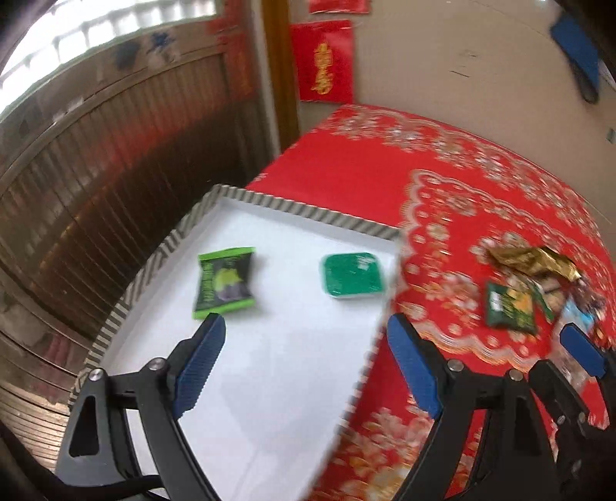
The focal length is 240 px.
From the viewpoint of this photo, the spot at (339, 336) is 19.1 cm away.
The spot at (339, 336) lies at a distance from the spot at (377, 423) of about 8.2 cm.
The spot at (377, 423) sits 14.4 cm from the camera.
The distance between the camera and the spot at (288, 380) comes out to 17.0 cm.
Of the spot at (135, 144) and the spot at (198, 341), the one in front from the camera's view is the spot at (198, 341).
